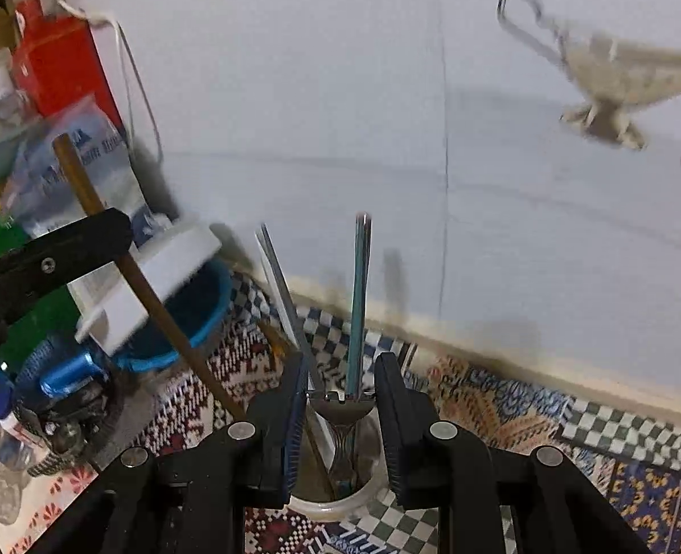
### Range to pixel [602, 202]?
Looks like 17.0 cm.

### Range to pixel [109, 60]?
Looks like 29.7 cm.

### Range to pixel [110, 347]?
Looks like 28.4 cm.

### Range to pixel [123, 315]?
Looks like 27.0 cm.

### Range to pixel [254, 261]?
Looks like 43.3 cm.

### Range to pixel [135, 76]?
Looks like 30.1 cm.

